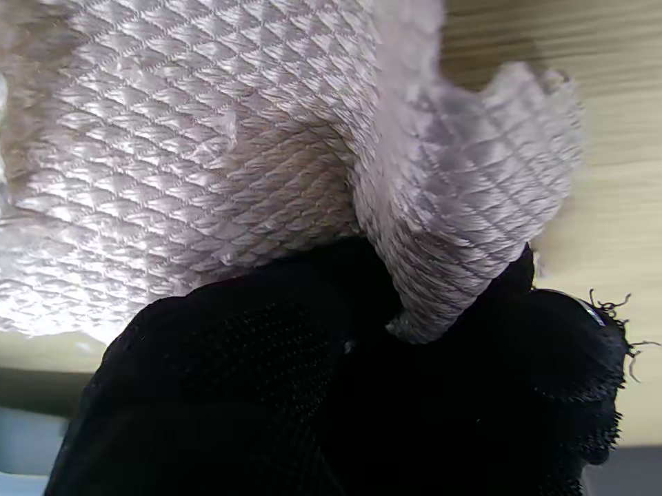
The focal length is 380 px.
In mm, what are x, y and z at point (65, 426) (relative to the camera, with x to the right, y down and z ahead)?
(-149, 101, 197)

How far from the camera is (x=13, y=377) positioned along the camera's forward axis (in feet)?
0.666

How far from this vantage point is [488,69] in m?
0.075

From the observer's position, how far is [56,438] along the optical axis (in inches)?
7.44

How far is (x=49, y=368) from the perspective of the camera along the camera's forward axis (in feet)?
0.642

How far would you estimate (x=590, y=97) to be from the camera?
8.2cm

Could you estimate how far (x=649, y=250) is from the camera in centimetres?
12.9

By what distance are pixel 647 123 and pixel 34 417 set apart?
28.9cm

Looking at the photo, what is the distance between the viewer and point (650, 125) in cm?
8.9

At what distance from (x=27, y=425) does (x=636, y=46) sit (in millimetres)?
288

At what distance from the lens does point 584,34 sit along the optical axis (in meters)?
0.071

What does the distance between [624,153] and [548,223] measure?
0.026 m

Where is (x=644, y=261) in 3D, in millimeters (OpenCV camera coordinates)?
(104, 5, 134)

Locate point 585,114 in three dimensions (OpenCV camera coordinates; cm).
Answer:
(5.4, -2.8, 8.5)

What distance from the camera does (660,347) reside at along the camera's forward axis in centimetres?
20.3

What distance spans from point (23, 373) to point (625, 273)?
0.959 feet
